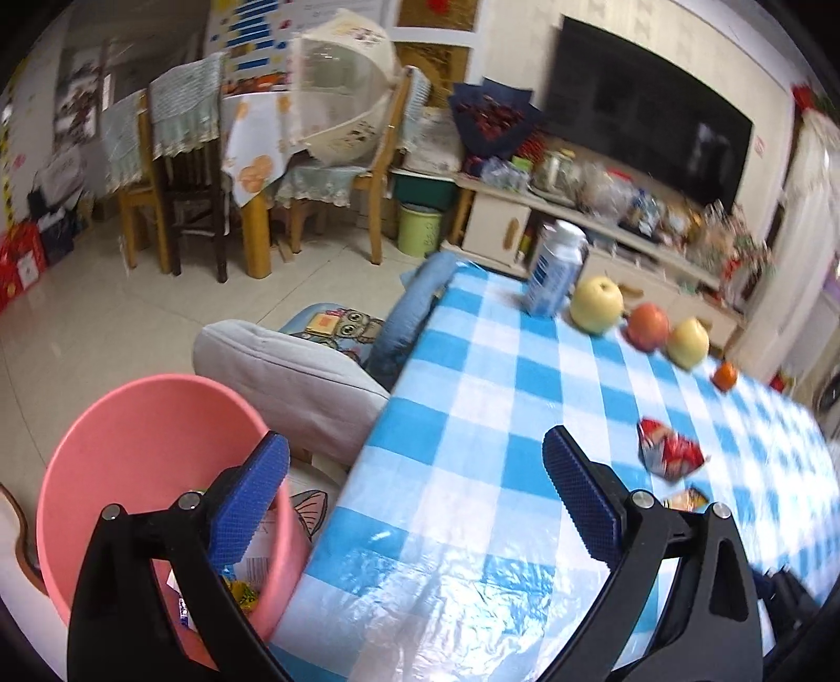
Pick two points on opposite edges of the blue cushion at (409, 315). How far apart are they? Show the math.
Actual size ~ 4.2 cm
Opposite edges: (394, 307), (424, 324)
Size in the image = sqrt((424 - 394)**2 + (324 - 307)**2) = 34 px
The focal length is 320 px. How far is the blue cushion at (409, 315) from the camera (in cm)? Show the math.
Depth = focal length * actual size / size in the image = 320 * 4.2 / 34 = 39.5 cm
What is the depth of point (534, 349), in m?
0.38
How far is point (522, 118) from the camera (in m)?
1.14
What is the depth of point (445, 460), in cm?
24.2
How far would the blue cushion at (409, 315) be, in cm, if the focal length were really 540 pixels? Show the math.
Depth = focal length * actual size / size in the image = 540 * 4.2 / 34 = 66.7 cm
